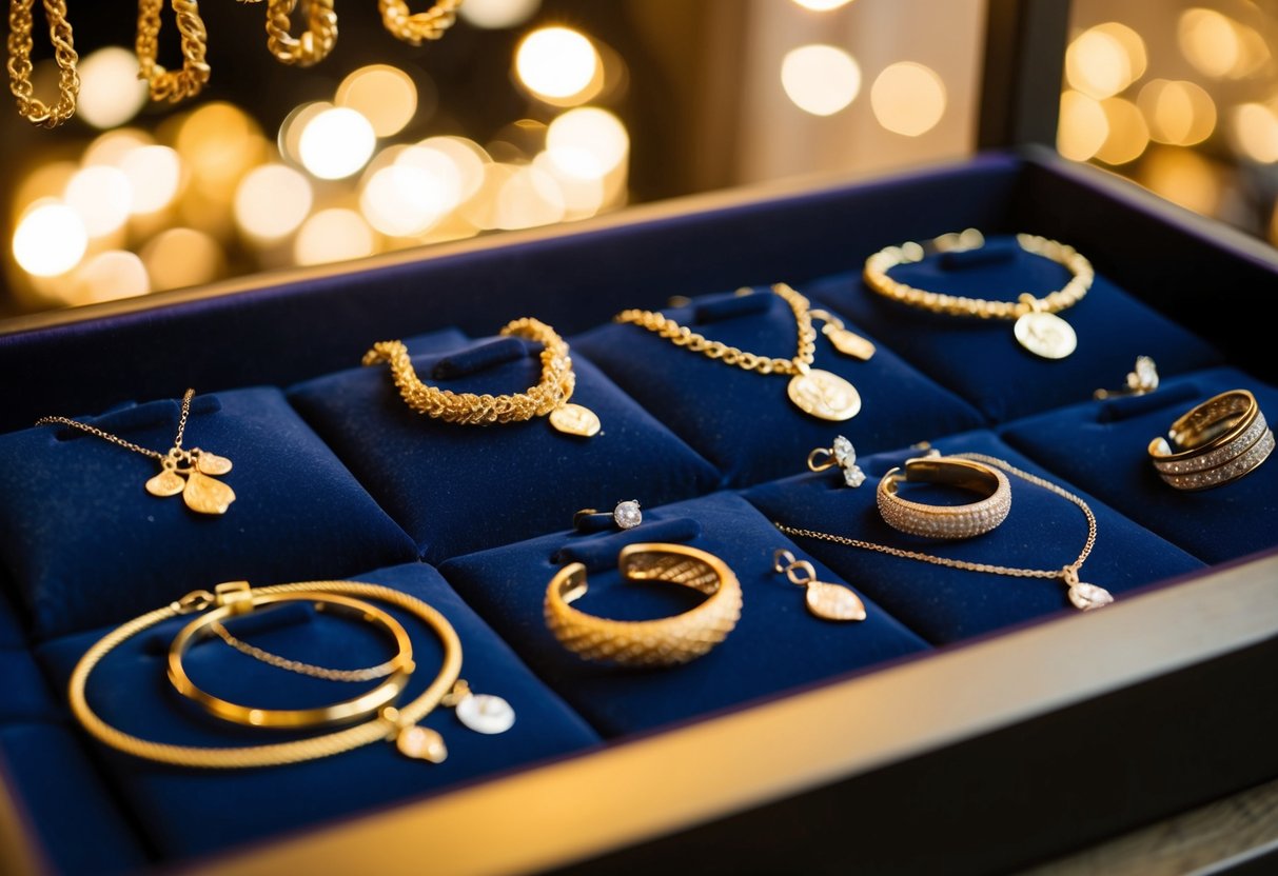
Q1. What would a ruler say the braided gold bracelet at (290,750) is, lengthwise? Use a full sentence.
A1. Along its longest axis, the braided gold bracelet at (290,750) measures 2.8 inches.

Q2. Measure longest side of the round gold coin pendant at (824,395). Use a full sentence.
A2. The actual length of the round gold coin pendant at (824,395) is close to 0.7 inches.

